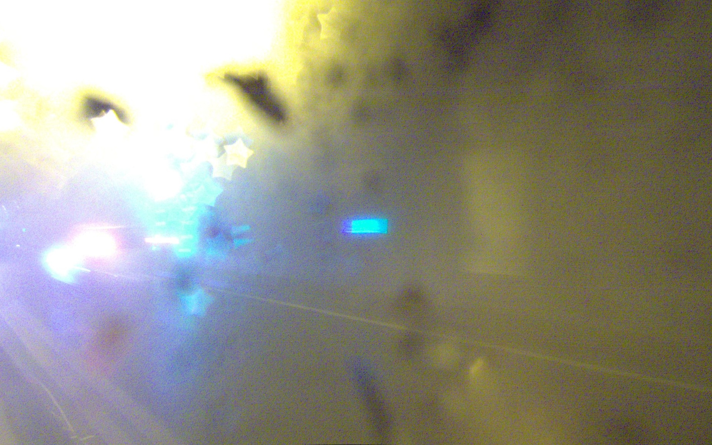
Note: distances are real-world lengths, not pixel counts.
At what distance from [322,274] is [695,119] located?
22.4 feet

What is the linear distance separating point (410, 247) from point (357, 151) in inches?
94.4

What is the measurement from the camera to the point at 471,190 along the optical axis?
21.1 feet

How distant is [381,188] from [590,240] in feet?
12.5

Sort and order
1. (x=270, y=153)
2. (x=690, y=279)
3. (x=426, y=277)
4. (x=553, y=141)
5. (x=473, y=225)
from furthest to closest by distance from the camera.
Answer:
(x=270, y=153)
(x=426, y=277)
(x=473, y=225)
(x=553, y=141)
(x=690, y=279)

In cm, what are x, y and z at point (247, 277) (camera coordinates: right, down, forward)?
(-291, 155, 1044)

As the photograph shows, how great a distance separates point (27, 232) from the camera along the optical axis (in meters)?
35.9

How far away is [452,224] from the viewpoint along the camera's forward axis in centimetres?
670

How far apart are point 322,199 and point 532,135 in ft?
15.5

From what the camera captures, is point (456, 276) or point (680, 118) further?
point (456, 276)

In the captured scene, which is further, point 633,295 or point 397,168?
point 397,168

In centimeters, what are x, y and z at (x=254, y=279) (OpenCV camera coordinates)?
(-259, 152, 1004)

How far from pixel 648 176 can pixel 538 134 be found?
1.52 meters

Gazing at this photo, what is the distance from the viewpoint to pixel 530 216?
229 inches

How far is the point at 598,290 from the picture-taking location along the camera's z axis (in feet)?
16.8

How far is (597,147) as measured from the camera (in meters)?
5.22

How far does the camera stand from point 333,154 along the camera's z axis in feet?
28.0

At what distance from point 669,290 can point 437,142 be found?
3.95m

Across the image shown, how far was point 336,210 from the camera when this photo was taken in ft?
28.2

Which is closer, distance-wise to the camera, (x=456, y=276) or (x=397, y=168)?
(x=456, y=276)

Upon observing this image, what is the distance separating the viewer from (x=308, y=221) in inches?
364

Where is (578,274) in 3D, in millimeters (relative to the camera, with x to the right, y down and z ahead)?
(3265, 741, 5296)

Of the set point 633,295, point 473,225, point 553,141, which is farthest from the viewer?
point 473,225
